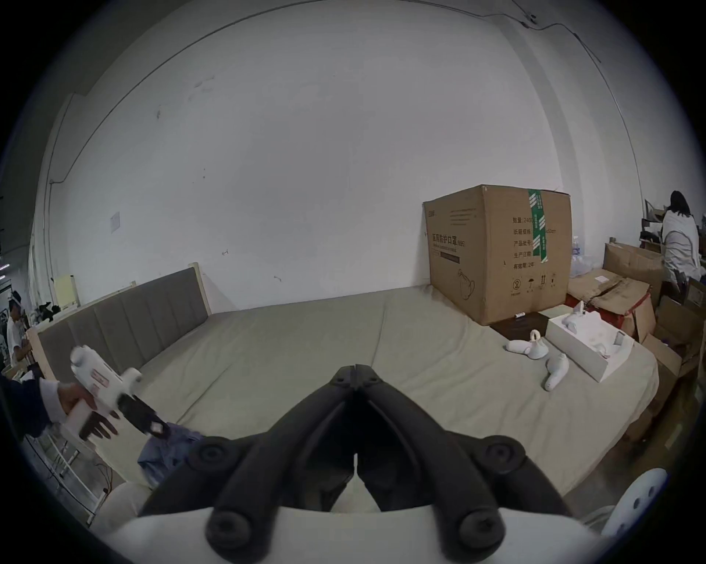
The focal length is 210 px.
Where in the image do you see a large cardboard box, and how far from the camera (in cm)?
(499, 252), 59.6 cm

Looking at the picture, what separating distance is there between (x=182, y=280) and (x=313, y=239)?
87.6 cm

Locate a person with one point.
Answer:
(681, 236)

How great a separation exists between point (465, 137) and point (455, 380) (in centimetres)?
140.3

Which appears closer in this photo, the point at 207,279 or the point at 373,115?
the point at 373,115

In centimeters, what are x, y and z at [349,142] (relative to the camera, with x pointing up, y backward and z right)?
(81.2, -103.9, -2.0)

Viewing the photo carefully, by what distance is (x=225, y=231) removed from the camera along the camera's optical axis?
1148 mm

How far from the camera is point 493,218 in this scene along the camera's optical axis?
0.569 m

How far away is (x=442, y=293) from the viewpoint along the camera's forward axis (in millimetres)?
1045

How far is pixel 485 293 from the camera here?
0.640m

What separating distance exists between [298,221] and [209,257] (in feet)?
2.219

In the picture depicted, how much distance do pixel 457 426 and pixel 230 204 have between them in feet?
4.845

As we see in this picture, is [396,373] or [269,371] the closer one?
[396,373]

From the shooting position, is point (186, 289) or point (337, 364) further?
point (186, 289)

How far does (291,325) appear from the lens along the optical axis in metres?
0.918

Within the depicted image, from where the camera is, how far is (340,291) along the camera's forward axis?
1263 mm

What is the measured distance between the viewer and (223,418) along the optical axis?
38.7cm

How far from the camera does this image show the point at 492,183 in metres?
1.097

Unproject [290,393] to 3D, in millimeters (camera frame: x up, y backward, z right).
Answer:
(-292, -483, -163)
